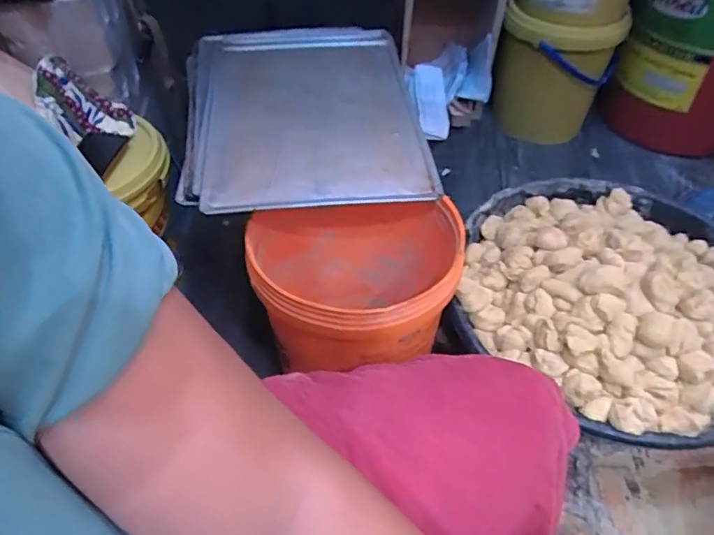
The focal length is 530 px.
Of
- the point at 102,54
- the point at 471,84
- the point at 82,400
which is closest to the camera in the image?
the point at 82,400

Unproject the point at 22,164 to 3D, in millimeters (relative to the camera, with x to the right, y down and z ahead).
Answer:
(-128, -40, 202)

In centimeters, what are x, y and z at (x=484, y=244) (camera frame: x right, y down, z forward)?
(24.1, -4.4, 99.9)

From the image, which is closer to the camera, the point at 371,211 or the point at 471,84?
the point at 371,211

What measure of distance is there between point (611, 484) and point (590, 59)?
3.042 ft

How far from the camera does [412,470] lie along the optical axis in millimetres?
420

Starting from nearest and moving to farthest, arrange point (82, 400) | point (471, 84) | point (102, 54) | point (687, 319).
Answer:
1. point (82, 400)
2. point (687, 319)
3. point (102, 54)
4. point (471, 84)

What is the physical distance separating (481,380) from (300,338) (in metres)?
0.30

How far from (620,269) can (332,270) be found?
1.592 feet

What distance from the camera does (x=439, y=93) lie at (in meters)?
1.49

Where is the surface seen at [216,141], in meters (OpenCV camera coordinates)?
(-0.220, -0.198, 0.830)

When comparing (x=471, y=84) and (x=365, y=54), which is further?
(x=471, y=84)

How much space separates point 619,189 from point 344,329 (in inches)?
27.48

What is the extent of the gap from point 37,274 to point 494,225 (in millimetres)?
909

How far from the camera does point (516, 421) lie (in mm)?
450

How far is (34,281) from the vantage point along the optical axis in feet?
0.63

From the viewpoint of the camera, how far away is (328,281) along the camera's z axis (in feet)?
3.30

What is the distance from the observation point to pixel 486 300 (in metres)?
0.88

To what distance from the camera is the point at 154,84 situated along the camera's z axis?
1116 mm

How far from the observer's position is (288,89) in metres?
0.97

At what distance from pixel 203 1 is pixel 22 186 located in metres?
1.11

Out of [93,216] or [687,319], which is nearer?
[93,216]

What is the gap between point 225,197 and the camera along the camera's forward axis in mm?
726
